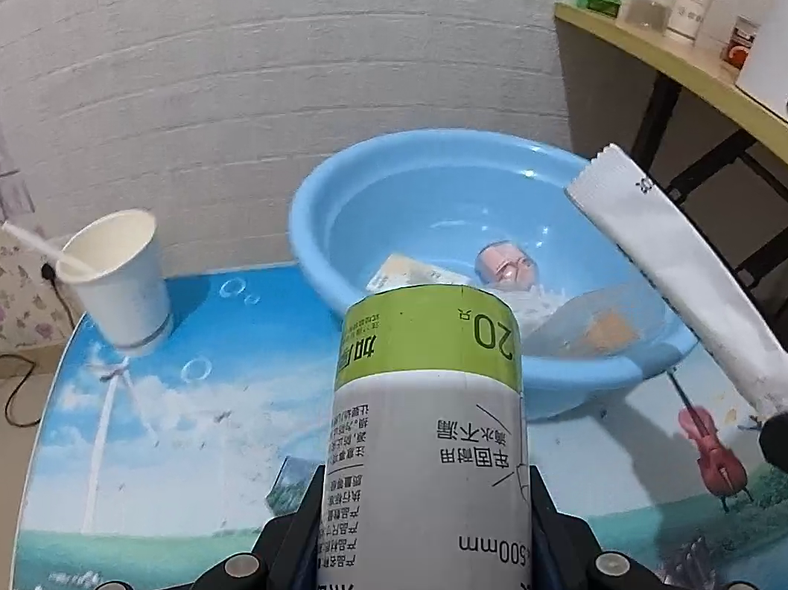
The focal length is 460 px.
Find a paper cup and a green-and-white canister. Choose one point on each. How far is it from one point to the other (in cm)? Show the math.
Paper cup: pixel (128, 303), depth ≈ 24.0 cm
Green-and-white canister: pixel (426, 512), depth ≈ 8.0 cm
Offset across the image ≈ 19.6 cm
Depth offset = 24.0 − 8.0 = 16.0 cm
Straight-line distance = √(offset across the image² + depth offset²) = √(19.6² + 16.0²) = 25.3 cm
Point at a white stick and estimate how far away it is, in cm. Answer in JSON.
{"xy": [41, 246], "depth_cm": 20.4}
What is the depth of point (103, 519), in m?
0.201
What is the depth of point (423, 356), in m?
0.096
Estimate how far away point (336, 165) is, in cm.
27.7
